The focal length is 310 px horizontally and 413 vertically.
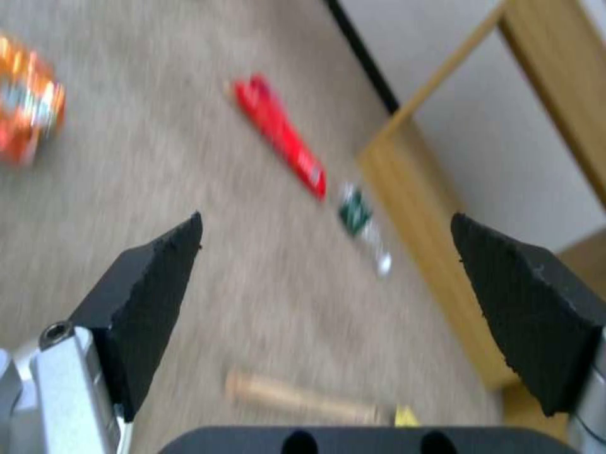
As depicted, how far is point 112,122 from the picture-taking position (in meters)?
0.36

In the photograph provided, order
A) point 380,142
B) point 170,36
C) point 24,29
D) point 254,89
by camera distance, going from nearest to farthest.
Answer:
point 24,29 → point 170,36 → point 254,89 → point 380,142

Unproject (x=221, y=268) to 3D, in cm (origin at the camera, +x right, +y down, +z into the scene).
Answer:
(-10.4, 4.1, 38.0)

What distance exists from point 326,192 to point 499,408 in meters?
0.59

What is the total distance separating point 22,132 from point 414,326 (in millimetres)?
637

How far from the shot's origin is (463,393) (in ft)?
2.13

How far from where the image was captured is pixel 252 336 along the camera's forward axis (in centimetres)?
37.2

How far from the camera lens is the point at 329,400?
410 millimetres

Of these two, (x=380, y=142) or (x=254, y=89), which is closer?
(x=254, y=89)

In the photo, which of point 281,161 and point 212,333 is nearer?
point 212,333

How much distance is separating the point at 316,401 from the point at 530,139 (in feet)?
3.49

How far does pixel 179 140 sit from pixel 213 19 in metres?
0.27

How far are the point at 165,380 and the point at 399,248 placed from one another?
556mm

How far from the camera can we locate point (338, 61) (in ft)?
3.03

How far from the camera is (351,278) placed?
21.50 inches

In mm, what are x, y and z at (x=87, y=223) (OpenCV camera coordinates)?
(-215, -2, 300)

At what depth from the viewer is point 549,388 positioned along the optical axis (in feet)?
0.27

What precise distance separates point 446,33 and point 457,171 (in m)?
0.37

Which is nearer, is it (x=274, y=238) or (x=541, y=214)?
(x=274, y=238)

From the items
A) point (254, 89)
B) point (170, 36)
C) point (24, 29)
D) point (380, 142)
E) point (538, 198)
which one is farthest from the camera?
point (538, 198)

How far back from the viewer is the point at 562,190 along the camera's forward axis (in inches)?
40.44

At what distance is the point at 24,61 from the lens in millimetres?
287

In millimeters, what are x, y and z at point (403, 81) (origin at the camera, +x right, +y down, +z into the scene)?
(377, -412, 1159)
